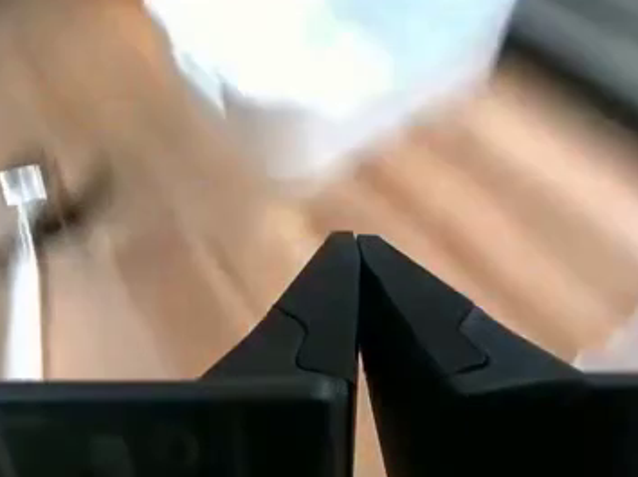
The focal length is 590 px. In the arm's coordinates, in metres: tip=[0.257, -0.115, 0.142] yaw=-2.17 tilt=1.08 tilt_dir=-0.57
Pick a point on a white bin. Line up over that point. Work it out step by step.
White bin: pixel (328, 9)
Going straight down, the gripper lands at: (356, 470)
Offset right in the picture ~ -0.003 m
Offset up in the picture ~ 0.291 m
Picture right, in the arm's axes = (cos(yaw), sin(yaw)) = (cos(-2.17), sin(-2.17)) = (-0.564, -0.826)
Picture up, in the arm's axes = (-sin(yaw), cos(yaw)) = (0.826, -0.564)
Move = offset right * picture right + offset up * picture up = -0.003 * (-0.564, -0.826) + 0.291 * (0.826, -0.564) = (0.242, -0.162) m
New position = tip + move = (0.257, -0.115) + (0.242, -0.162) = (0.499, -0.277) m
Distance to move = sqrt(0.242**2 + (-0.162)**2) = 0.291 m
Lined up before moving (within 0.02 m)? 0.291 >= 0.02, so no
